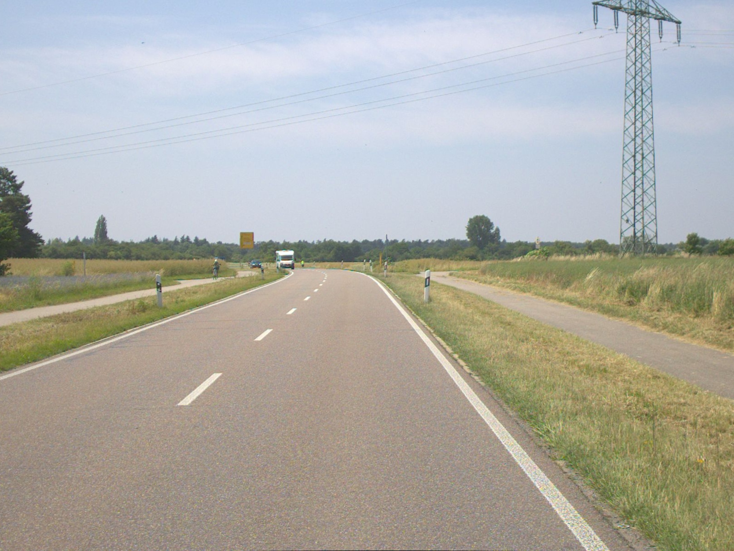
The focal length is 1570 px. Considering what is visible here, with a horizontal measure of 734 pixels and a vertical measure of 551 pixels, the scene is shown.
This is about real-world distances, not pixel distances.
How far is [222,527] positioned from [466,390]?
8.68 meters

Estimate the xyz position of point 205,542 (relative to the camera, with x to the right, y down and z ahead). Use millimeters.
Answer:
(-852, 1398, 8322)

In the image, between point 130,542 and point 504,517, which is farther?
point 504,517

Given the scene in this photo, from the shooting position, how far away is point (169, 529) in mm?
8718

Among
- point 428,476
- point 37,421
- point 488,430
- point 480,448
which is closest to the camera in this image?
point 428,476

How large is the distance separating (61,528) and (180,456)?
308cm

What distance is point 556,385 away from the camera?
16799 millimetres

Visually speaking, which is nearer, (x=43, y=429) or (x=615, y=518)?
(x=615, y=518)

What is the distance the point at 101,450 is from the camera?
12.2m

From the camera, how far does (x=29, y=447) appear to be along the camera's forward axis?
12461mm

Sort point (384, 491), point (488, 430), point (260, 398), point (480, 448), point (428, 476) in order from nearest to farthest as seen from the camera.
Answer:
point (384, 491), point (428, 476), point (480, 448), point (488, 430), point (260, 398)

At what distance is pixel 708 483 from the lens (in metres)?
9.60

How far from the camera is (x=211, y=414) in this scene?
14.9 m

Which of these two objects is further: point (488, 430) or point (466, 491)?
point (488, 430)

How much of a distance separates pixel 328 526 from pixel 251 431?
15.3 ft

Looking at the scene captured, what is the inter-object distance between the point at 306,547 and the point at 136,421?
636 cm

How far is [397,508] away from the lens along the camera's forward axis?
9.51 metres

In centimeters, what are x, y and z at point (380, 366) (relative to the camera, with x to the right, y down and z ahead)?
(19, 121, 2097)

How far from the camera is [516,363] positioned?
2040 centimetres

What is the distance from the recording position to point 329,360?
72.8 feet

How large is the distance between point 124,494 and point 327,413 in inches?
205

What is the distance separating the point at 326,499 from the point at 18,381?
35.2 feet

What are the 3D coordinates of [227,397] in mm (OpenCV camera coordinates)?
(-1469, 1283, 16589)
